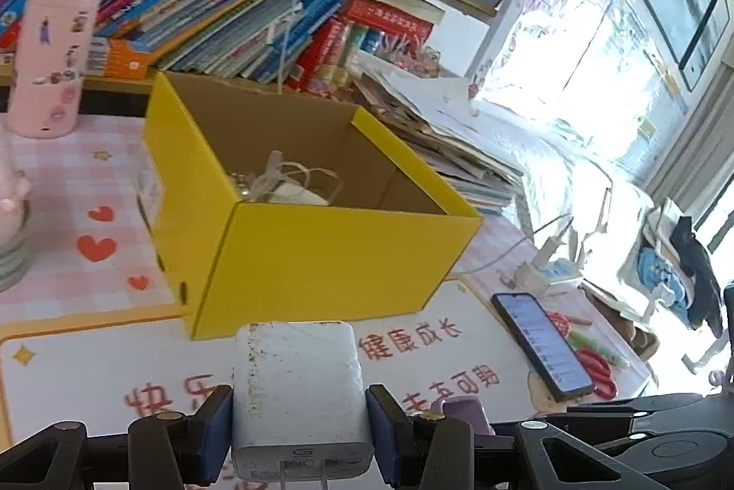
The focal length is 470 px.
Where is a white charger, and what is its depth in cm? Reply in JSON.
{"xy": [300, 389], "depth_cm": 13.8}
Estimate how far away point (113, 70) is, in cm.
52.2
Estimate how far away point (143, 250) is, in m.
0.376
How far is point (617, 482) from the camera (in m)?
0.063
